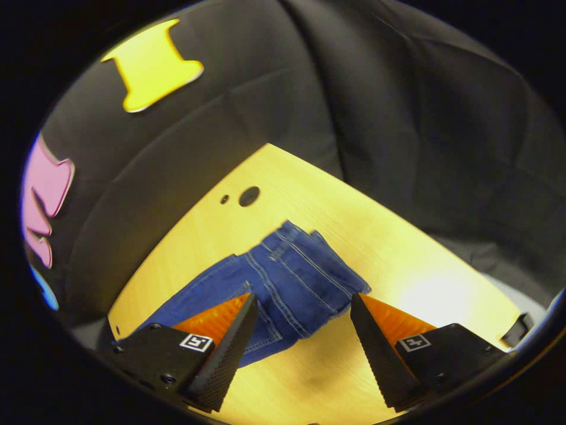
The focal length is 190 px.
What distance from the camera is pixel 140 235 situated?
385 millimetres

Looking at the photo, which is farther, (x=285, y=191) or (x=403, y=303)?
(x=285, y=191)

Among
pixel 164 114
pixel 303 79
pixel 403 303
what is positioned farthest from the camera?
pixel 303 79

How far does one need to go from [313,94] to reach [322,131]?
0.140m

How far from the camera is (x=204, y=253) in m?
0.329

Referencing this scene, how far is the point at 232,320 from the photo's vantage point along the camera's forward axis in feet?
0.313

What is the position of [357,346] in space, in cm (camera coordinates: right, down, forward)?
(8.3, 17.7, 15.4)

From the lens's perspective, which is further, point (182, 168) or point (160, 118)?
point (182, 168)

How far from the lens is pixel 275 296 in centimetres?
22.6

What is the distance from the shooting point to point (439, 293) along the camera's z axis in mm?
147

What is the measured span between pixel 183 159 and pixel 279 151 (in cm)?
22.0

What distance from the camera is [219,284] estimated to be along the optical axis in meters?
0.263

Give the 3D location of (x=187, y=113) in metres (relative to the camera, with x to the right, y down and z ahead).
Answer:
(-0.185, -0.213, 0.278)

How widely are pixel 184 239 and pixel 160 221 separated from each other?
10.4 centimetres

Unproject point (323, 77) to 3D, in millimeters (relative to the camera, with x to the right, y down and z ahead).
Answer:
(96, -405, 365)

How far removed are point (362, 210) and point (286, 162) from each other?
21.2 centimetres

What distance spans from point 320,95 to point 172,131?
37.4 centimetres

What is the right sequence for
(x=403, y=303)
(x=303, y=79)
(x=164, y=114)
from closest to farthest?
(x=403, y=303) < (x=164, y=114) < (x=303, y=79)

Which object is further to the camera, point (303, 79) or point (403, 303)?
point (303, 79)

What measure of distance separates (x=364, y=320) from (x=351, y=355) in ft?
0.413

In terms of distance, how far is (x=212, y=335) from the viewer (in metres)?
0.075

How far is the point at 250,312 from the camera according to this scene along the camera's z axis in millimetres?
117

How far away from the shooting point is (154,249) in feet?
1.359
